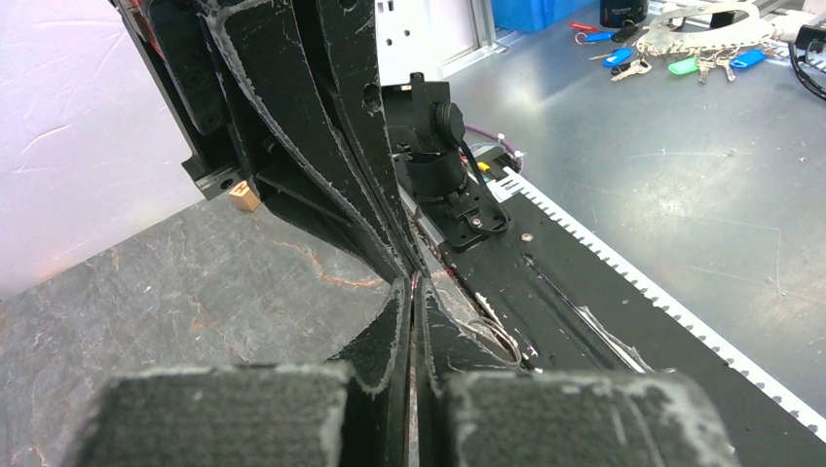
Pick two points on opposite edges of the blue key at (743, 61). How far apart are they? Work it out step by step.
Actual span ~ 4.0 cm
Edges: (732, 67), (762, 52)
Span in pixels = sqrt((762 - 732)**2 + (67 - 52)**2) = 34 px
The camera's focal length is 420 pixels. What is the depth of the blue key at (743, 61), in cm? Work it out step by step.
Depth = focal length * actual span / span in pixels = 420 * 4.0 / 34 = 49.4 cm
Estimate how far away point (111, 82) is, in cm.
55.7
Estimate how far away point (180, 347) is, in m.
0.451
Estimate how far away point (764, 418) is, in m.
0.266
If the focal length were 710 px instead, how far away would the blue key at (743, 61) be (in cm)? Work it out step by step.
Depth = focal length * actual span / span in pixels = 710 * 4.0 / 34 = 83.5 cm
